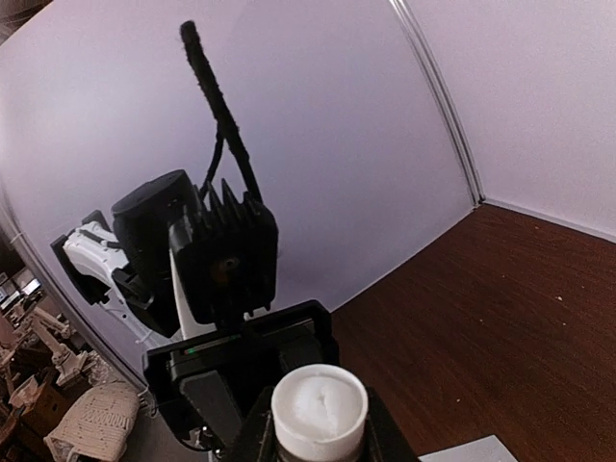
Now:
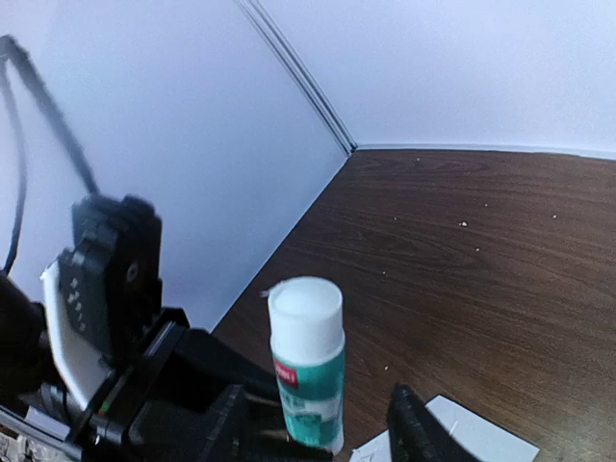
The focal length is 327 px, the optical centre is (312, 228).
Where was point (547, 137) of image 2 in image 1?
out of view
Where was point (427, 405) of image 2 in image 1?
[480, 440]
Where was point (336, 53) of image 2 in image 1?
[488, 110]
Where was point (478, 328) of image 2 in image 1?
[543, 390]
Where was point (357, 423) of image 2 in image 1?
[416, 436]
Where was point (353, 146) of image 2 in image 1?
[481, 198]
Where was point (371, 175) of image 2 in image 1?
[491, 230]
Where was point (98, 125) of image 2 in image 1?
[266, 116]
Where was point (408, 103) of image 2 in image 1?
[540, 174]
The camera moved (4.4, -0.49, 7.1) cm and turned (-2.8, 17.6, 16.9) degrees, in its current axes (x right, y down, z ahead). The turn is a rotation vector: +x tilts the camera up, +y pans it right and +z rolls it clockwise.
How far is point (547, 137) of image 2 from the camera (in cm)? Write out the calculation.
Same point in image 1: out of view, so can't triangulate
Estimated depth ≈ 43.3 cm
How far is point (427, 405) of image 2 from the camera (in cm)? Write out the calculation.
Same point in image 1: (480, 440)
Lens distortion: too large to triangulate
Estimated depth ≈ 30.5 cm
